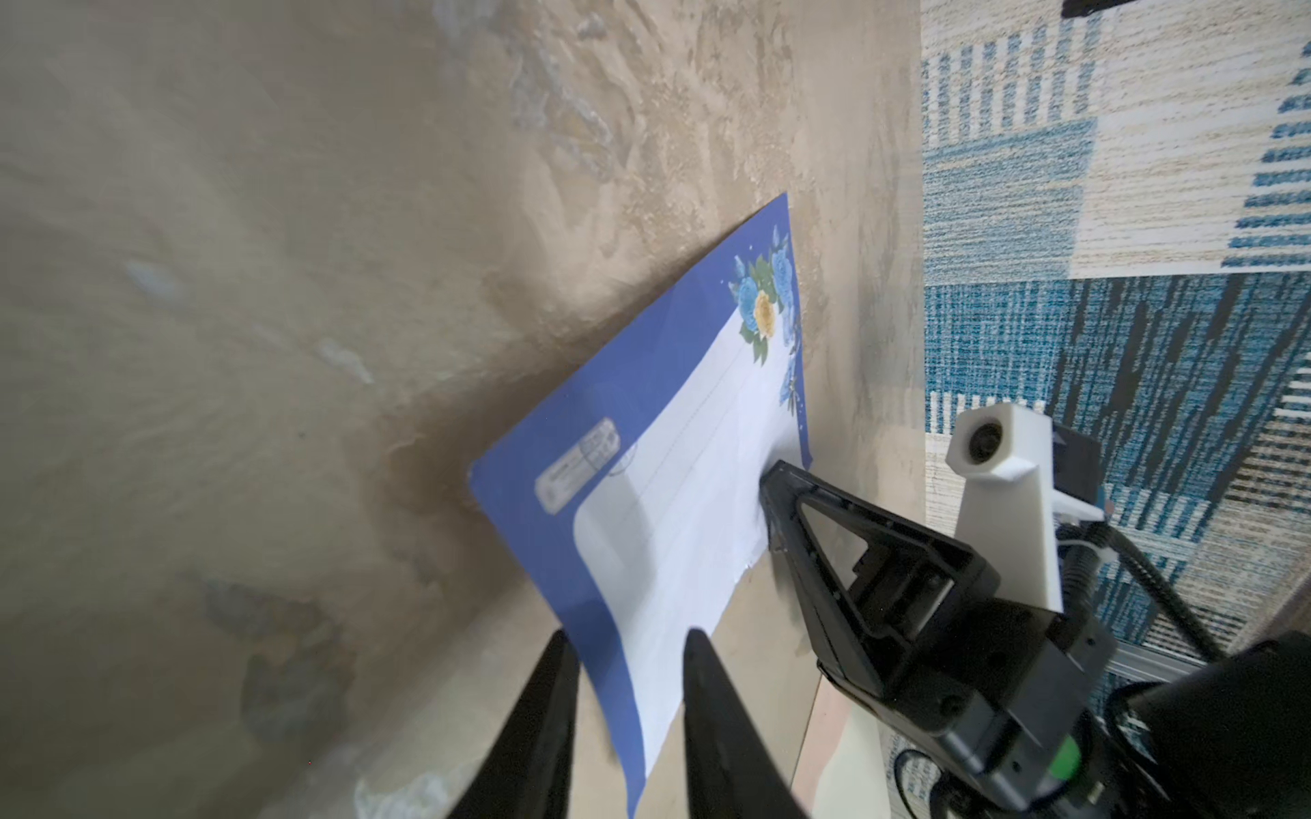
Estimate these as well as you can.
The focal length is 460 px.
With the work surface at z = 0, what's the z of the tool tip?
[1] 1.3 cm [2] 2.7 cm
2
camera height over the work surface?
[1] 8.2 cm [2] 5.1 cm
1
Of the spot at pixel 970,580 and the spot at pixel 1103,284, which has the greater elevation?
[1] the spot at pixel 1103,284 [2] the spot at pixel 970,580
1
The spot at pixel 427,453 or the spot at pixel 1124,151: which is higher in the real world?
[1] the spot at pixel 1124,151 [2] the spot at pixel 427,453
1
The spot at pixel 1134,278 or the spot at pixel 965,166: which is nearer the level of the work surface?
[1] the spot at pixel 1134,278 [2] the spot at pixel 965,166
2
